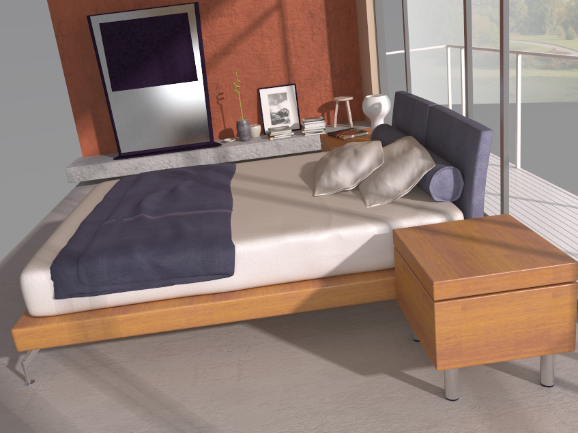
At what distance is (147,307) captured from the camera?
296 cm

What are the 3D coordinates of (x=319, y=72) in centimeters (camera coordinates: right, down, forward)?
(37, -173, 730)

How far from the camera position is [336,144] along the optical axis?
4.88 meters

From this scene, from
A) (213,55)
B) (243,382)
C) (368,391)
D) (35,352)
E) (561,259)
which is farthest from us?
(213,55)

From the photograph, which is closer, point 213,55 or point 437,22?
point 213,55

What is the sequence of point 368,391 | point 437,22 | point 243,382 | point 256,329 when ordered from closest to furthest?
1. point 368,391
2. point 243,382
3. point 256,329
4. point 437,22

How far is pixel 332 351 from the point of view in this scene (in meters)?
2.96

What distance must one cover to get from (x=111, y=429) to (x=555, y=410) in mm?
1809

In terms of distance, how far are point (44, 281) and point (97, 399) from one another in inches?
24.4

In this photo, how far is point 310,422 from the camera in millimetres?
2457

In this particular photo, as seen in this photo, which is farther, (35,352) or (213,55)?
(213,55)

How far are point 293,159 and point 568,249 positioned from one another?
196cm

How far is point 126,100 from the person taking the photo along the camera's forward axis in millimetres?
6778

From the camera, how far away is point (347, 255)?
299cm

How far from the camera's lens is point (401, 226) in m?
2.97

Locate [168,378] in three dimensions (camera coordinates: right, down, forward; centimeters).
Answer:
(-58, 78, 290)

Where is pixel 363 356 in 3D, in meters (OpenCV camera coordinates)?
(0.36, 0.67, 2.89)

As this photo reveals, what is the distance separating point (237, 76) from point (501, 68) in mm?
4102

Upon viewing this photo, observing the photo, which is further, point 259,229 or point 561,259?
point 259,229

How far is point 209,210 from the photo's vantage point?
3.43 meters

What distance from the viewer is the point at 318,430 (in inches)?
94.6

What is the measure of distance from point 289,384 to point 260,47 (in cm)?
523

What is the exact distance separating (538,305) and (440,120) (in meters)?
1.48
